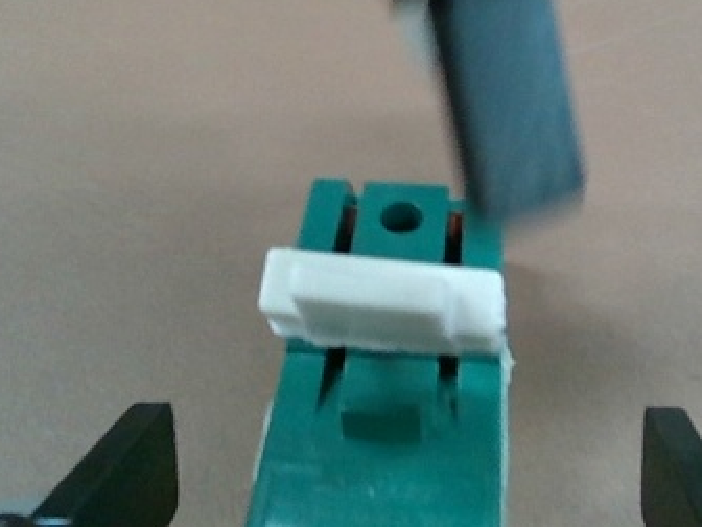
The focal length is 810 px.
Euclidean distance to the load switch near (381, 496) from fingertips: 0.026 meters
